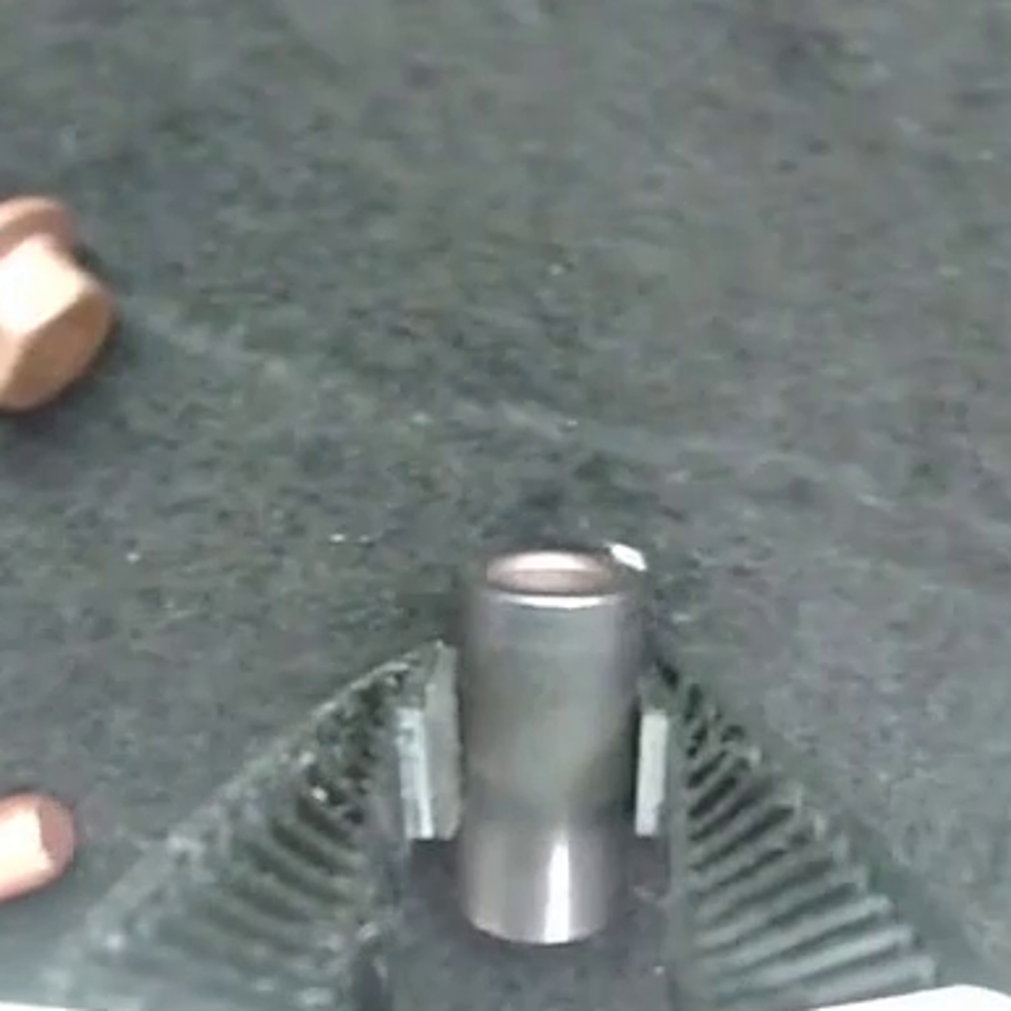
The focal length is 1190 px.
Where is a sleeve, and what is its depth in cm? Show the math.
Location: (551, 637)
Endpoints: (551, 551), (551, 941)
Span in the image = 941 - 551 = 390 px
Actual span: about 3.9 cm
Depth = focal length * actual span / span in the image = 1190 * 3.9 / 390 = 11.9 cm
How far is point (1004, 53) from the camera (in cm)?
11.7
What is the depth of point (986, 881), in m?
0.13
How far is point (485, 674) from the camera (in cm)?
11.4
